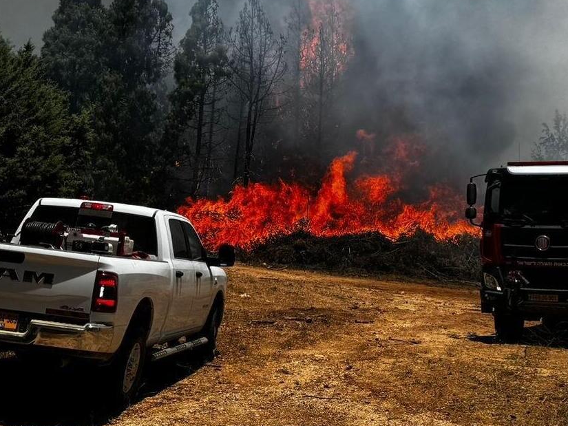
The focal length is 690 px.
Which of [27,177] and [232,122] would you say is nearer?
[27,177]

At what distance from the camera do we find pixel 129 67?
4860 centimetres

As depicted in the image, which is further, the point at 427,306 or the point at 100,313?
the point at 427,306

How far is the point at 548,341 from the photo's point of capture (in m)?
13.1

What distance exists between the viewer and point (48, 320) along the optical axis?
649 centimetres

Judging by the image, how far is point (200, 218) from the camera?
1617 inches

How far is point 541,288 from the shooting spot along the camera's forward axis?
11.9 metres

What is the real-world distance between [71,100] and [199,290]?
41.1 metres

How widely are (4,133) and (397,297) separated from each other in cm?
1396

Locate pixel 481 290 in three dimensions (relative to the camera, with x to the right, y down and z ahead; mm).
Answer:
(3725, 1454, 12706)

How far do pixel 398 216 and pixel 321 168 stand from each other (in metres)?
7.28

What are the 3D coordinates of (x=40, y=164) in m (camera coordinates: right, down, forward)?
(-8.58, -1.74, 25.09)

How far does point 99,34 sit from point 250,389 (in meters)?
43.1

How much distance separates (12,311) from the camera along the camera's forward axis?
6.56 meters

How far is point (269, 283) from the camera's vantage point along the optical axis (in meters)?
22.5

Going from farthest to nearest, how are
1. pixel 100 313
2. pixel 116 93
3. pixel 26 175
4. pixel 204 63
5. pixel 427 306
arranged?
pixel 204 63 > pixel 116 93 > pixel 26 175 > pixel 427 306 > pixel 100 313

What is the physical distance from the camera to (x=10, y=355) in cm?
929

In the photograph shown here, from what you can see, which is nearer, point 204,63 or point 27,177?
point 27,177

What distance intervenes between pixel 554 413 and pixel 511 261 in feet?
17.1

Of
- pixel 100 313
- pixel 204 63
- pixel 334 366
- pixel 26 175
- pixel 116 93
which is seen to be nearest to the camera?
pixel 100 313

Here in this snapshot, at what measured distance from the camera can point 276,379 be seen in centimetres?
917

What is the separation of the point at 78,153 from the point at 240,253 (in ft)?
30.1

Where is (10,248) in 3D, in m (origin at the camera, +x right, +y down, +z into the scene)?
(-2.49, 0.32, 6.53)
